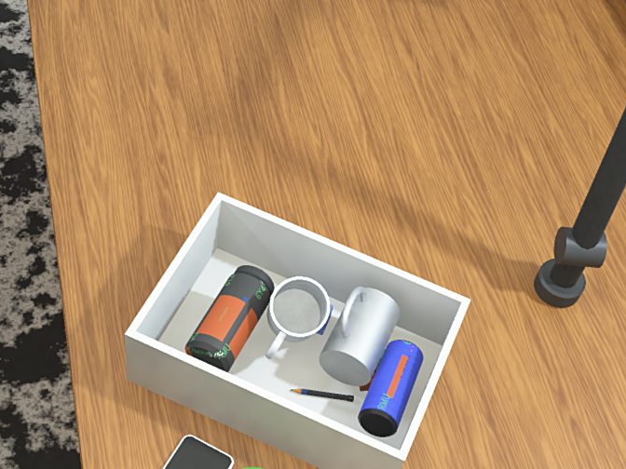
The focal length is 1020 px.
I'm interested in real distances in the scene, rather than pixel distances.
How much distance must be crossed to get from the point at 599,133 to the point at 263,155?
592 millimetres

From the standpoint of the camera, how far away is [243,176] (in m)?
1.62

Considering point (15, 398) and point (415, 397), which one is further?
point (15, 398)

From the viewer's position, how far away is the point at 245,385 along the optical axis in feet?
4.14

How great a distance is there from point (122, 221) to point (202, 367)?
355 millimetres

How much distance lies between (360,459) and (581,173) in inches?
27.53

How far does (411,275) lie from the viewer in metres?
1.39

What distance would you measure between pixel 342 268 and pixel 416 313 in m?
0.12

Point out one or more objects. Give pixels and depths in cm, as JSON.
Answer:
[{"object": "pencil", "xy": [324, 395], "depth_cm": 139.2}, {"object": "jar", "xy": [231, 317], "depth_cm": 132.9}, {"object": "mug", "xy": [296, 311], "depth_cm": 142.8}, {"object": "can", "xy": [390, 388], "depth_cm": 131.9}]

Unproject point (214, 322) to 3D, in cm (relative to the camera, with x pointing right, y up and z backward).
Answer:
(-12.7, -11.3, -132.1)

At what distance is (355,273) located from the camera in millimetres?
1429

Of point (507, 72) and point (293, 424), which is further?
point (507, 72)

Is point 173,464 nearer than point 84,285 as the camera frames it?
Yes

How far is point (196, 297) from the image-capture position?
1469 mm

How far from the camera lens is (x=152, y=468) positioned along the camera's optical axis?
131.1cm

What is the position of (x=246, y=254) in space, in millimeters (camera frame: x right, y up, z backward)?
(-98, -29, -1505)

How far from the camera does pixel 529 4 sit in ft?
6.42

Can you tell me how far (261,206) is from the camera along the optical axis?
158.5cm
